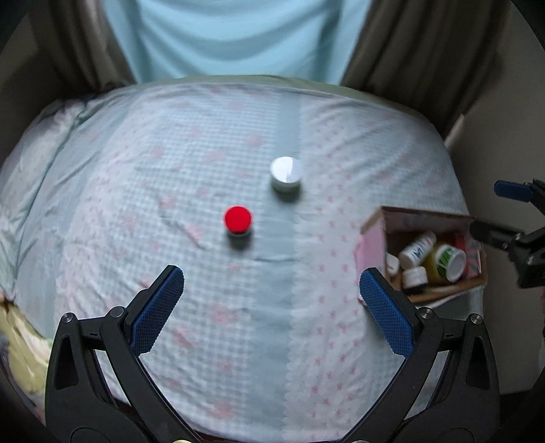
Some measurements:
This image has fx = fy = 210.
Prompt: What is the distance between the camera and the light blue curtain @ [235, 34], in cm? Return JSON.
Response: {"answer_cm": 67.9}

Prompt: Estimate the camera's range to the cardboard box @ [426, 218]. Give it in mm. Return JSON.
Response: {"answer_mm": 352}

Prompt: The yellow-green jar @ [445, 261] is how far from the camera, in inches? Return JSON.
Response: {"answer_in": 12.5}

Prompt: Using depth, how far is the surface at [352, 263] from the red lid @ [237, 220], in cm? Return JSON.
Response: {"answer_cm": 23.9}

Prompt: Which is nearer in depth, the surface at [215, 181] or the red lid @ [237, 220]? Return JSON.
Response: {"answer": "red lid @ [237, 220]"}

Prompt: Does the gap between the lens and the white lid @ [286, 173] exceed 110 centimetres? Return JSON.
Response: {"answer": false}

